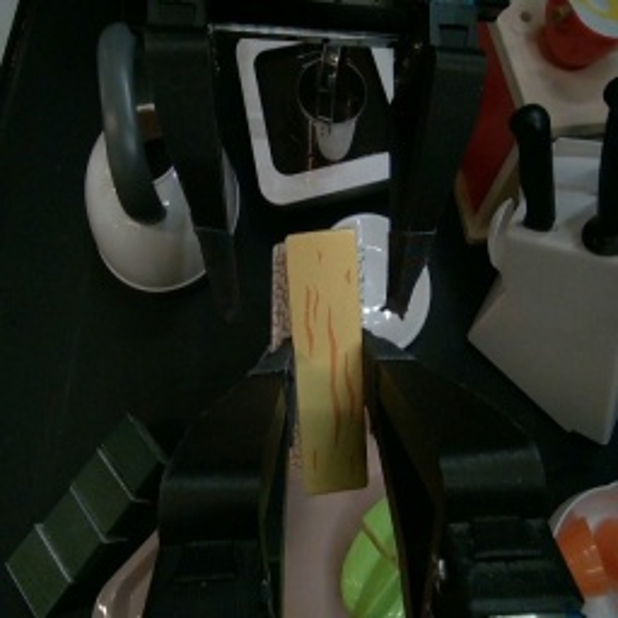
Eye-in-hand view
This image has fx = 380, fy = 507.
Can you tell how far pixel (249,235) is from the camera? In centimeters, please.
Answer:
approximately 32.9 centimeters
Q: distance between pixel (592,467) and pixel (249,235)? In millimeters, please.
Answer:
approximately 299 millimeters
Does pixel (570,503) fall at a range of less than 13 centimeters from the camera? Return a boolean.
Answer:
false
